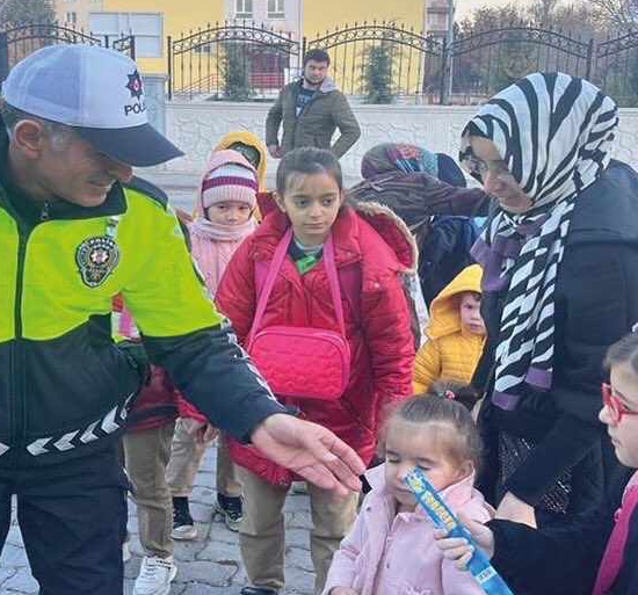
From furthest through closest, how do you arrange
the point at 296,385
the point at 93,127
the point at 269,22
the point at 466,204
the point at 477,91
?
the point at 269,22 > the point at 477,91 > the point at 466,204 > the point at 296,385 > the point at 93,127

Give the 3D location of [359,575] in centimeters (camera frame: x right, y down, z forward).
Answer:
(10, 72, 226)

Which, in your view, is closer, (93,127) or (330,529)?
(93,127)

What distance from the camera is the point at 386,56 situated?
56.9 ft

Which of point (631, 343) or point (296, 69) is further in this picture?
point (296, 69)

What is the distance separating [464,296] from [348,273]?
75cm

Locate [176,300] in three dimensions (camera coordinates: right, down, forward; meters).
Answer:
(-0.35, 0.01, 2.13)

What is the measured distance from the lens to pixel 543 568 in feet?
6.55

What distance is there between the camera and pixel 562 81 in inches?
92.5

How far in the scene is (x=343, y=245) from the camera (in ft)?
9.63

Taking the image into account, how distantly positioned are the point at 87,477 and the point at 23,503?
0.16m

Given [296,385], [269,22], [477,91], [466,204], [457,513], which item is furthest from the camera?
[269,22]

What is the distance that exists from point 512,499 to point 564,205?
29.7 inches

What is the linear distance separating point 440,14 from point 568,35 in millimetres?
62090

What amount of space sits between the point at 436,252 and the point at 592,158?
1859mm

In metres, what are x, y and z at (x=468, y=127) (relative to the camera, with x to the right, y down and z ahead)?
(0.40, -0.46, 2.38)

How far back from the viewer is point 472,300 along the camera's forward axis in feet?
11.5

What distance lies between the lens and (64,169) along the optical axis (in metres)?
1.83

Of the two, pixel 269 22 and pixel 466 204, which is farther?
pixel 269 22

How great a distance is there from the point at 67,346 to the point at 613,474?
1.42m

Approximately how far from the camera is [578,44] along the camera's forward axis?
14865 mm

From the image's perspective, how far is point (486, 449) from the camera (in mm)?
2544

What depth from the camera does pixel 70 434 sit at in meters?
1.99
